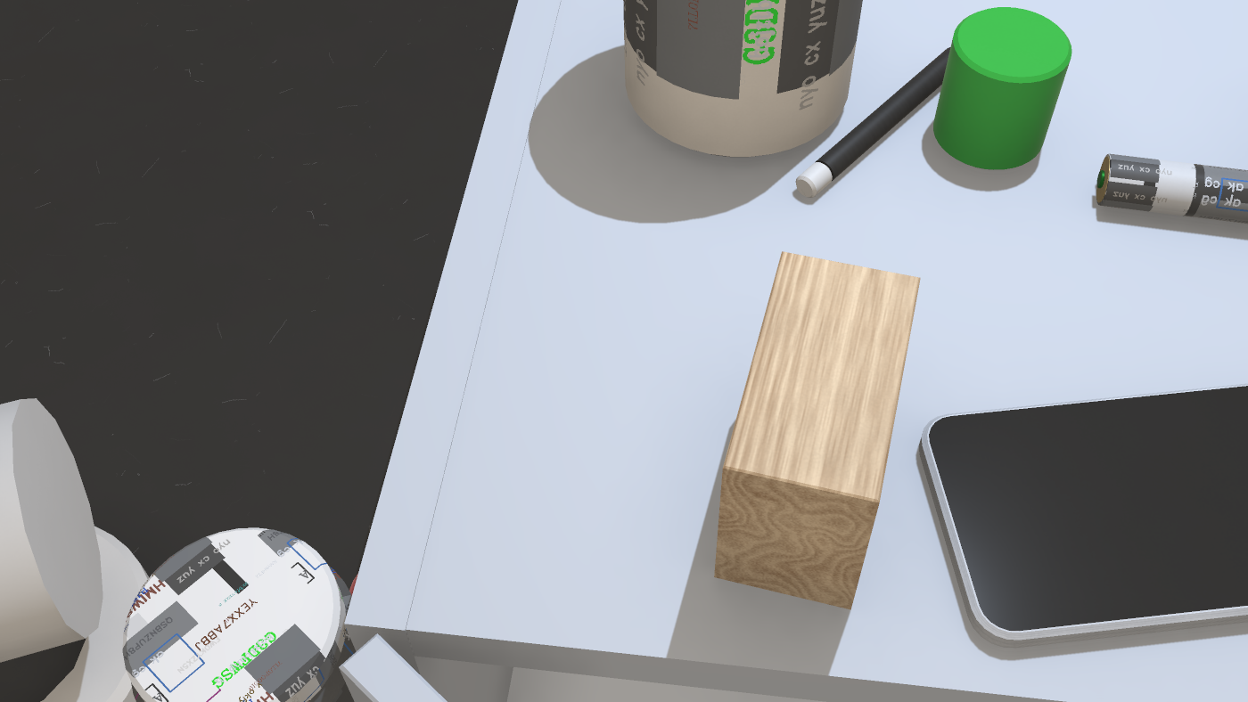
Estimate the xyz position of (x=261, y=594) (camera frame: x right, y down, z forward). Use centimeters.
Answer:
(-12.5, 8.4, 44.7)

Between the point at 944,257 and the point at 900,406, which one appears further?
the point at 944,257

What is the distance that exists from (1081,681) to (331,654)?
0.240 meters

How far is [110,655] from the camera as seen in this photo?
0.556 metres

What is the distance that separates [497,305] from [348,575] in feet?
0.768

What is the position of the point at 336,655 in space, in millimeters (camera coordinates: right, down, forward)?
(-98, 104, 443)

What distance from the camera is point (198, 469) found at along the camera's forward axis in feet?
2.148

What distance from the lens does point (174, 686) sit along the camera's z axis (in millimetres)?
427

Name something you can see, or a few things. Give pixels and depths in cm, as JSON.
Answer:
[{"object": "pen", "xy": [873, 128], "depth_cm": 47.5}, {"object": "block", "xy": [815, 429], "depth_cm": 33.3}]

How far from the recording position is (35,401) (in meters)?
0.515

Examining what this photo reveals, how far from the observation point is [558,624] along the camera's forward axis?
1.199 ft

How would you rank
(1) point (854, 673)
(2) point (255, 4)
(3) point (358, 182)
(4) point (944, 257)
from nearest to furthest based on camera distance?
1. (1) point (854, 673)
2. (4) point (944, 257)
3. (3) point (358, 182)
4. (2) point (255, 4)

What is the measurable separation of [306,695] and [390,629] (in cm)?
8.6

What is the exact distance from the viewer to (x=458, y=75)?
837 millimetres

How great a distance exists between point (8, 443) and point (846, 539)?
314 millimetres

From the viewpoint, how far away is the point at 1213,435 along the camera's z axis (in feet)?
1.282

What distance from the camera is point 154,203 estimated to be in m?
0.771

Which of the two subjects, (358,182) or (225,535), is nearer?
(225,535)
